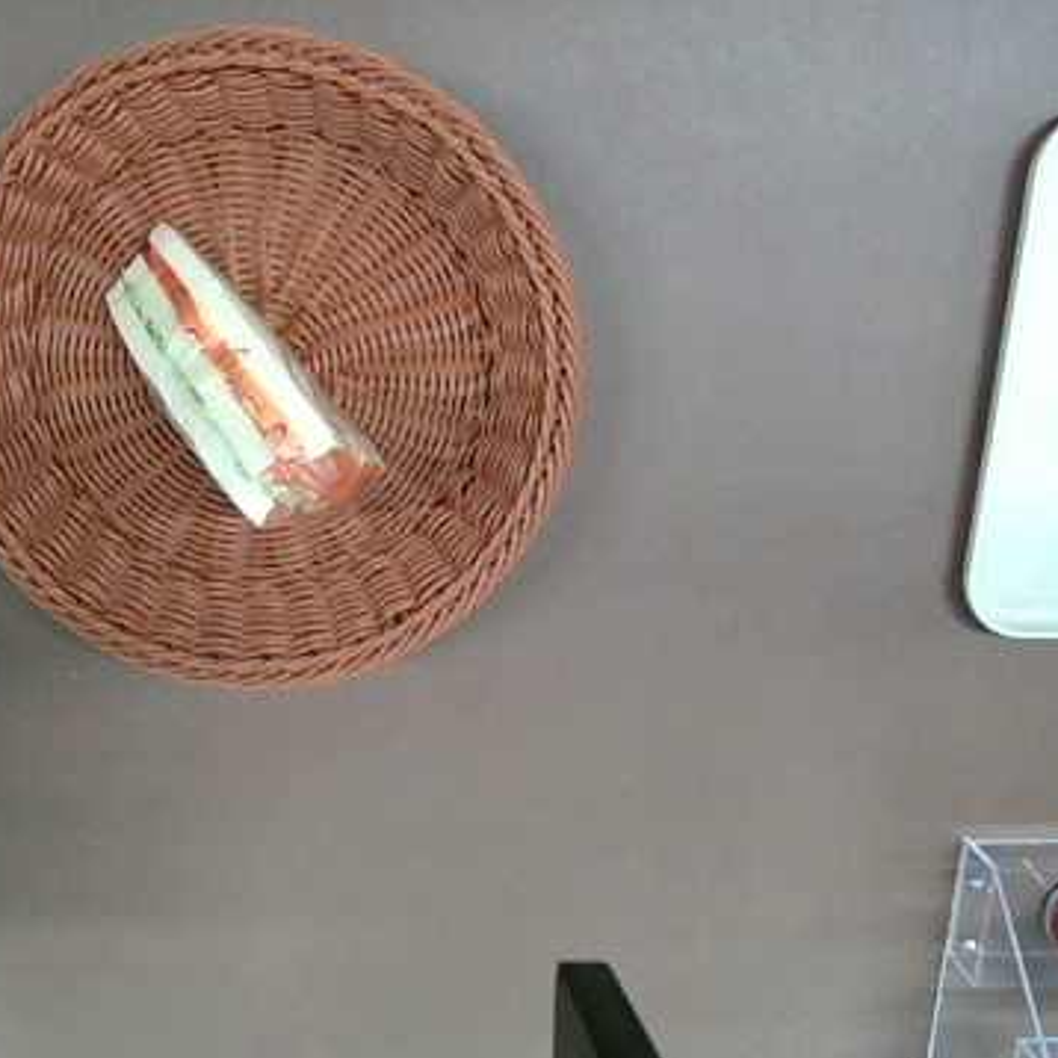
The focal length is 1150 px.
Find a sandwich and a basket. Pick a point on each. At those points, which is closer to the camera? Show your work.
Sandwich: at (237, 379), depth ≈ 46.3 cm
Basket: at (31, 308), depth ≈ 53.7 cm
Compare the depths: 46.3 < 53.7
Closer: sandwich
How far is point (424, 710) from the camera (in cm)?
61.5
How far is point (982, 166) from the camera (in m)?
0.543
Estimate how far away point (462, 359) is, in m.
0.550
